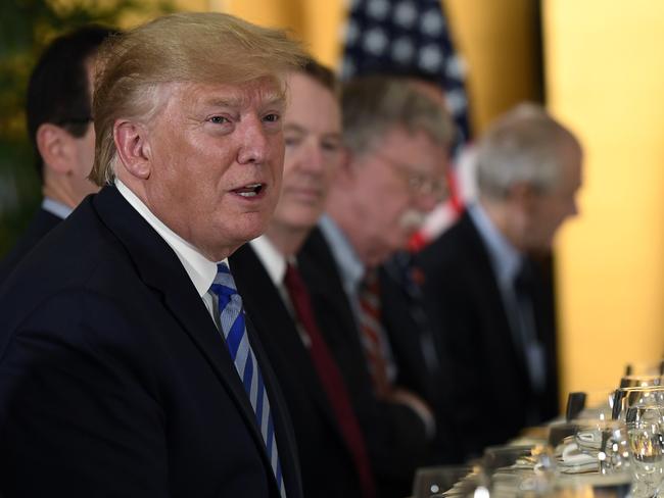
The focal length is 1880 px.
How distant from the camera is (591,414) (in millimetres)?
5127

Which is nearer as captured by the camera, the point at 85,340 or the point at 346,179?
the point at 85,340

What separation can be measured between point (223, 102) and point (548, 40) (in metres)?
9.11

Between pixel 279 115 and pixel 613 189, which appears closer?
pixel 279 115

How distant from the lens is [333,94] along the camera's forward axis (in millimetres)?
5875

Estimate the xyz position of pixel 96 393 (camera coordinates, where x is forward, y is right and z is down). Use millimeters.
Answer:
(2867, -359, 220)

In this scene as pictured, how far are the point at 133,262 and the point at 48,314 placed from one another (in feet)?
0.91

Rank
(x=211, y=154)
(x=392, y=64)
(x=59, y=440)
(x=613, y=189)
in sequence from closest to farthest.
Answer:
(x=59, y=440), (x=211, y=154), (x=392, y=64), (x=613, y=189)

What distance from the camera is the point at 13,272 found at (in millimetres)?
3190

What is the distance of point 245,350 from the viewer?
3.53 metres

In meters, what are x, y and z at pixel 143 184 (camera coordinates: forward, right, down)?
(3.39, -0.34, -0.12)

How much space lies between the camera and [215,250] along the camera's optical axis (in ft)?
11.3

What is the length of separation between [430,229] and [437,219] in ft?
0.25

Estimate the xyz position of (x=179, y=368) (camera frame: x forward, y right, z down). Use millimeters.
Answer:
(3076, -250, 196)

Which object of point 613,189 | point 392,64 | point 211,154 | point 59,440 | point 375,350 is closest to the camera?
point 59,440

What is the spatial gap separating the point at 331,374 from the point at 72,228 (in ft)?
7.19

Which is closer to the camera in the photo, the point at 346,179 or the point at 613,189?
the point at 346,179

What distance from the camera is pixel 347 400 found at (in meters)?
5.34

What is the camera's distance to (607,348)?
481 inches

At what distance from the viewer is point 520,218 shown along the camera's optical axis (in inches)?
351

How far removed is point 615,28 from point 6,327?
9.49m

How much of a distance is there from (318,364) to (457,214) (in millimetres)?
6899

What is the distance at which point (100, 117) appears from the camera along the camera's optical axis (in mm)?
3460
